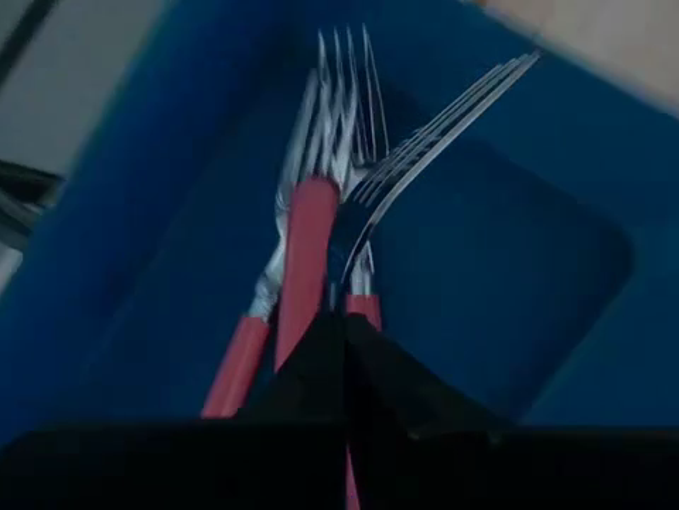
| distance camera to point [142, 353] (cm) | 20.6 |
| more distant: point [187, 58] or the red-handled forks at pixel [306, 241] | red-handled forks at pixel [306, 241] |
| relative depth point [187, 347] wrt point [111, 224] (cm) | 2.8 |
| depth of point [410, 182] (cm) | 19.3 |
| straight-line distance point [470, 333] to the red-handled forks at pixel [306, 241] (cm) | 7.6 |
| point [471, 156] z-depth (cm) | 19.1 |
